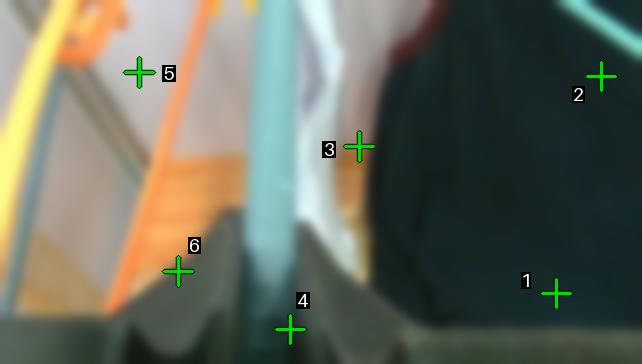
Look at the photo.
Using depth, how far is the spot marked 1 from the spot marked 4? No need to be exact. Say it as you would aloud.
Seventeen inches.
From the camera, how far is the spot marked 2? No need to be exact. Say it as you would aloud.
Fifteen inches.
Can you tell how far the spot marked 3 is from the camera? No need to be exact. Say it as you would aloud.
Twenty-nine inches.
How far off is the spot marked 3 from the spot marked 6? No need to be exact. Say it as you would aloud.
Twenty-six inches.
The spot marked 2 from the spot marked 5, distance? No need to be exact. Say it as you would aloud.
Eighteen inches.
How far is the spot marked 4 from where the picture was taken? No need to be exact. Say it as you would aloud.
Four inches.
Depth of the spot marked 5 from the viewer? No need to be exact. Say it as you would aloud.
Twenty-five inches.
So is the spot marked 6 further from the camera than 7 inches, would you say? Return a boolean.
False
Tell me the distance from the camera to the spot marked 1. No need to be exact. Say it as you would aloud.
Twenty inches.
